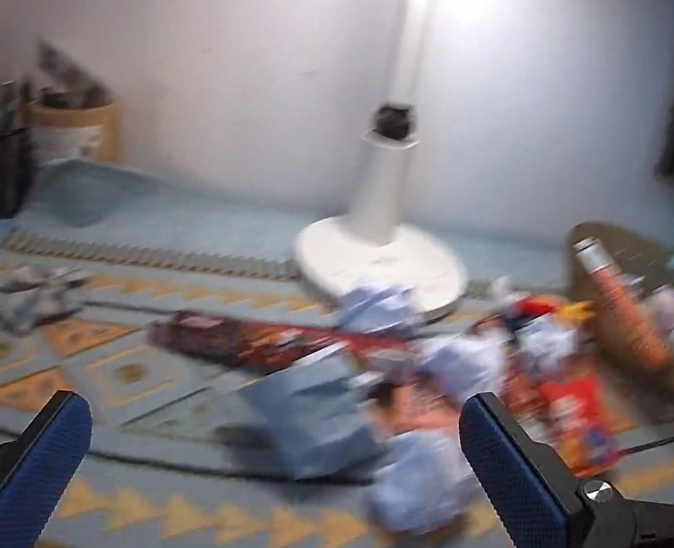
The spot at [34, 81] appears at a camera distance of 14 inches.
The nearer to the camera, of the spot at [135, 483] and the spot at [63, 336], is the spot at [135, 483].
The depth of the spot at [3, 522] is 2 inches.
